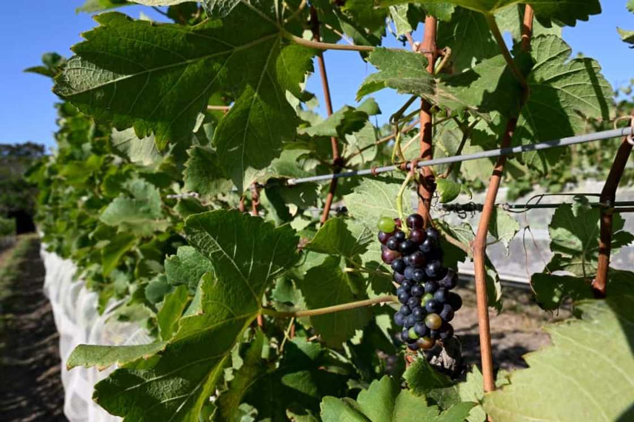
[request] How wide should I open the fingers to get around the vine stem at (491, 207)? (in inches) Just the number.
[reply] 0.3
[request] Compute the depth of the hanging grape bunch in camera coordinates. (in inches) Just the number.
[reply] 25.0
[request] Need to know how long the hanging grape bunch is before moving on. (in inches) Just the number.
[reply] 4.8
